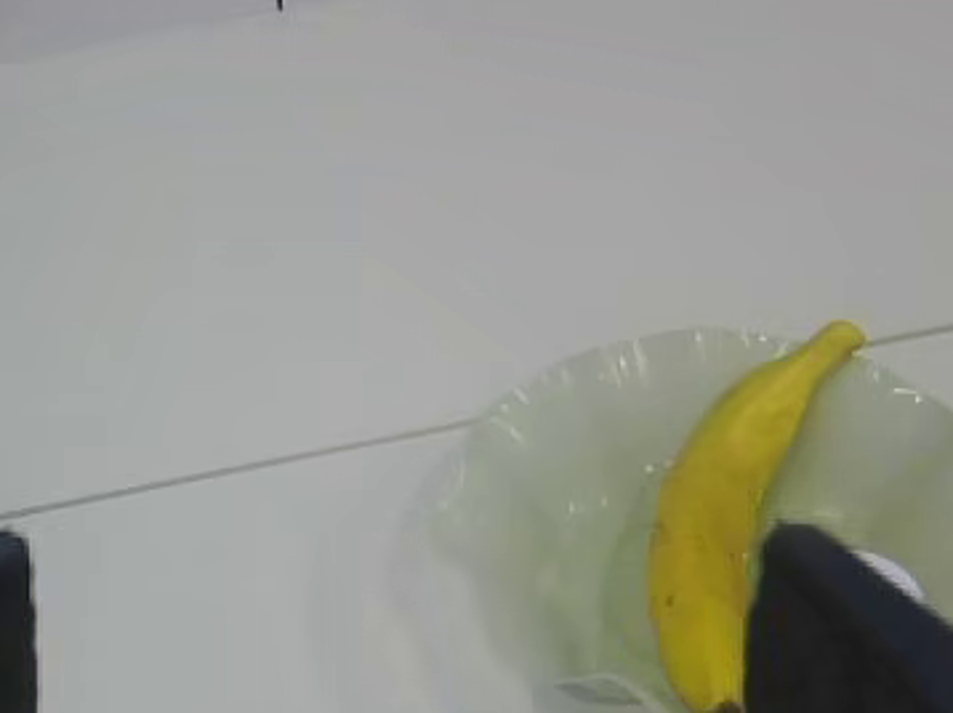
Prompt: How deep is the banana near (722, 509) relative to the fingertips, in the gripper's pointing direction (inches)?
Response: about 14.3 inches

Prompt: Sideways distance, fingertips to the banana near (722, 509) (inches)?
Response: right: 5.5 inches

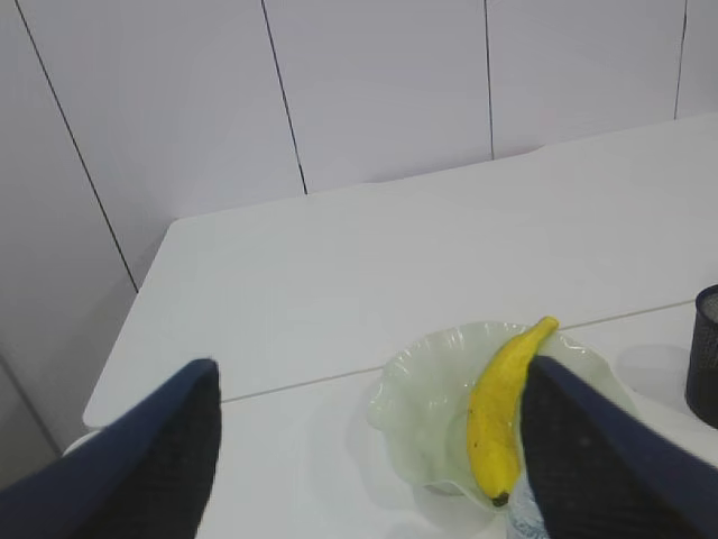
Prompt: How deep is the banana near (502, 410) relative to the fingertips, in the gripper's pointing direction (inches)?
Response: about 11.6 inches

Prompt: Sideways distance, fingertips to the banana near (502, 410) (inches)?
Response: right: 4.6 inches

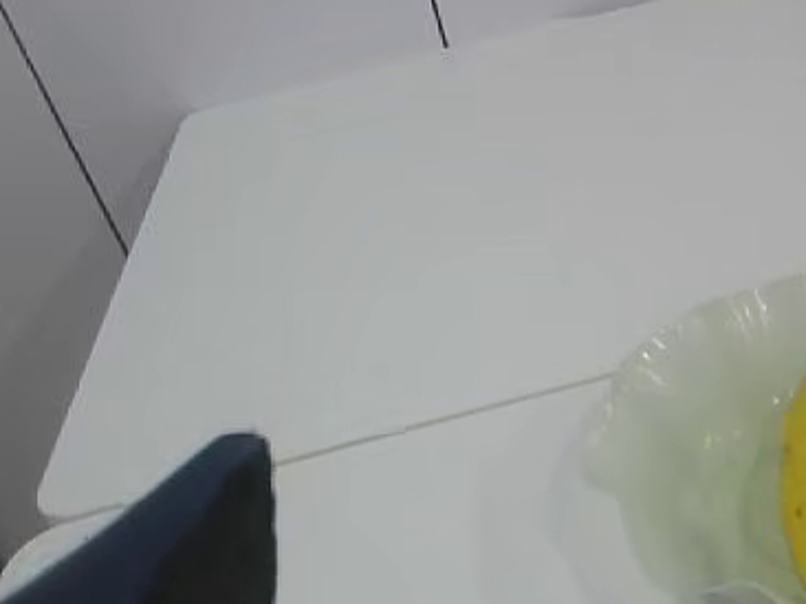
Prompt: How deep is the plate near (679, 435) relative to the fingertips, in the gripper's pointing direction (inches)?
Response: about 14.1 inches

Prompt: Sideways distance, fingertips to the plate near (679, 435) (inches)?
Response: right: 2.4 inches

